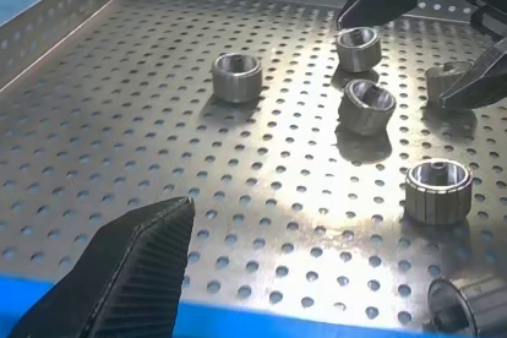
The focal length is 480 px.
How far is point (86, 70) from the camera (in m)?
0.381
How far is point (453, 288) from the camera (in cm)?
21.1
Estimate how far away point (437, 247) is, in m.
0.253
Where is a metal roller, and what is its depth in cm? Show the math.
Pixel: (440, 184)
Edge pixels: (405, 192), (470, 192)
Size in the image = 470 − 405 = 65 px
True size ≈ 3.5 cm
Depth = focal length × true size ÷ size in the image = 480 × 3.5 ÷ 65 = 25.8 cm
